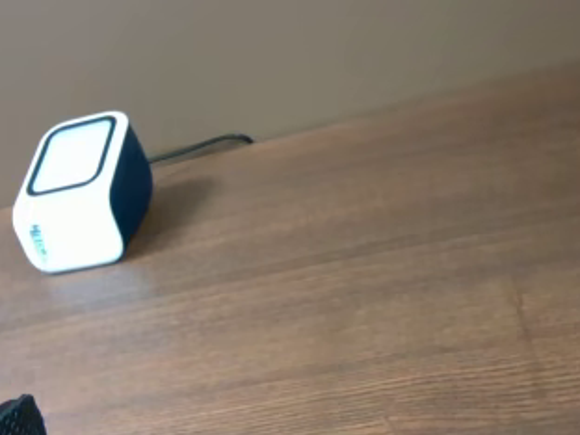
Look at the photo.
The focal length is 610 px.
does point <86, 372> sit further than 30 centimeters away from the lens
Yep.

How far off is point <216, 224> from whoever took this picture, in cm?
Approximately 50.8 centimeters.

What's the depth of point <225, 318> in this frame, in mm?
It's about 397 millimeters away.

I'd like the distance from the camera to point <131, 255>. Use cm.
Roughly 50.6 centimeters from the viewpoint.

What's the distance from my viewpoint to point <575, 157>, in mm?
427 millimeters.

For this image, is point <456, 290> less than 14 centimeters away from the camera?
Nope.

